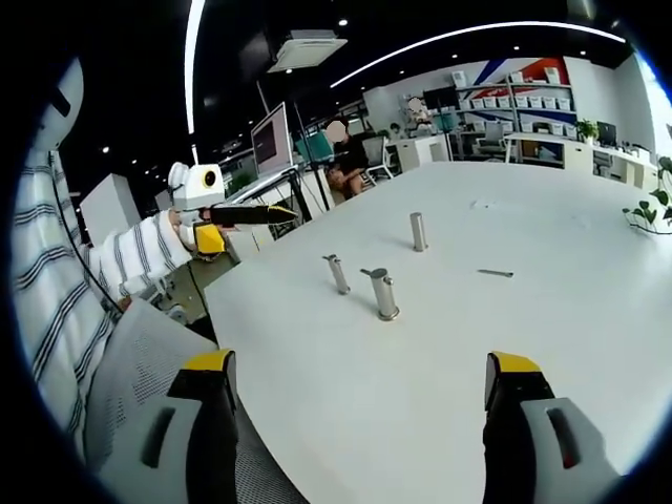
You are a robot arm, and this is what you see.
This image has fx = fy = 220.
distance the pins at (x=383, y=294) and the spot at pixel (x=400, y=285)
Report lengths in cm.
7.8 cm
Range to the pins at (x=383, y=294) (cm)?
24.3 cm
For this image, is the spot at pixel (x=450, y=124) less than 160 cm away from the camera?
no
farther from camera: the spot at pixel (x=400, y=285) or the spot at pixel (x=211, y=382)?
the spot at pixel (x=400, y=285)
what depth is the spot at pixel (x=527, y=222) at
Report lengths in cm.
33.9 cm
